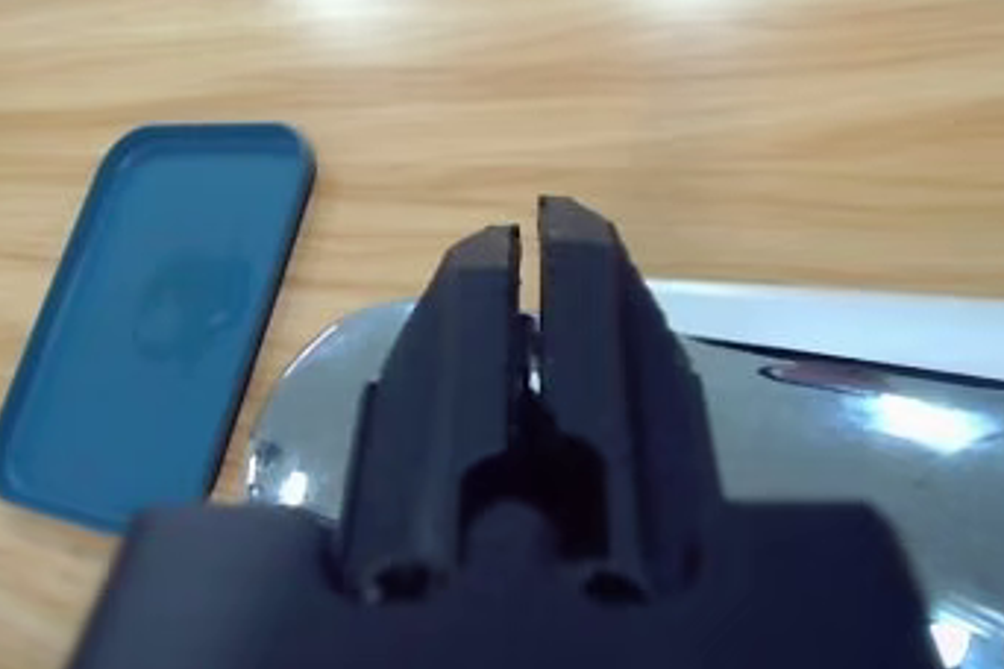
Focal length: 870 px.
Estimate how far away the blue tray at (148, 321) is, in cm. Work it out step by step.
Real size ≈ 23.5 cm
Edges: (79, 524), (218, 125)
Size in pixels = sqrt((218 - 79)^2 + (524 - 125)^2) = 423 px
Distance = focal length * real size / size in pixels = 870 * 23.5 / 423 = 48.3 cm
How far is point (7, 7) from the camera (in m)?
0.678
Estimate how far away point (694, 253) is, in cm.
36.8
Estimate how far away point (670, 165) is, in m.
0.387
